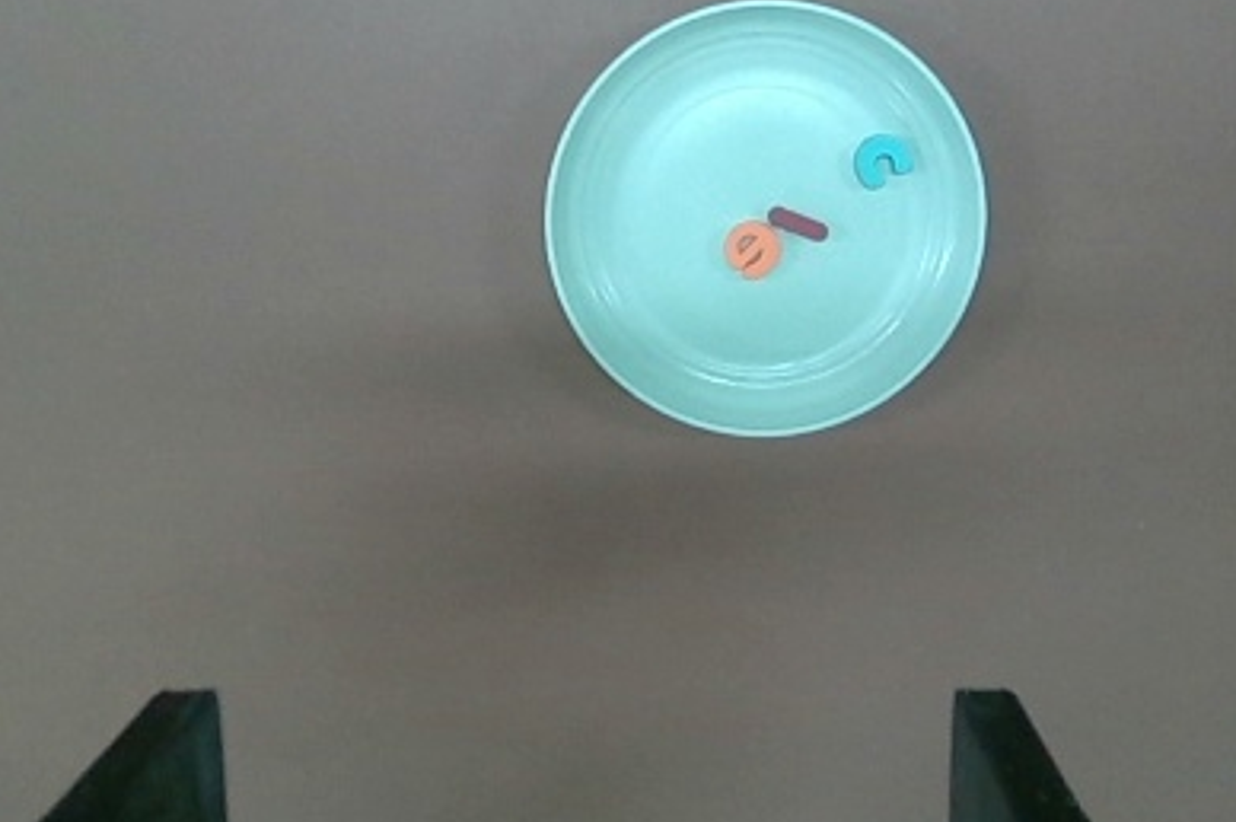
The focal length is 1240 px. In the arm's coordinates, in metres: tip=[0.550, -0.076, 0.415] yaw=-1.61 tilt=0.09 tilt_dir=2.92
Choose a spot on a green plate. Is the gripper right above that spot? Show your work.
Green plate: at (661, 106)
Spot straight below the gripper: (662, 223)
Gap right in the picture ≈ 0.000 m
Gap up in the picture ≈ 0.054 m
Picture right, in the arm's axes = (cos(yaw), sin(yaw)) = (cos(-1.61), sin(-1.61)) = (-0.039, -0.999)
Picture up, in the arm's axes = (-sin(yaw), cos(yaw)) = (0.999, -0.039)
Move = gap right × picture right + gap up × picture up = 0.000 × (-0.039, -0.999) + 0.054 × (0.999, -0.039) = (0.054, -0.002) m
New position = tip + move = (0.550, -0.076) + (0.054, -0.002) = (0.604, -0.078) m
Length of the move = √(0.054² + (-0.002)²) = 0.054 m
Lined up (within 0.02 m)? 0.054 ≥ 0.02, so no
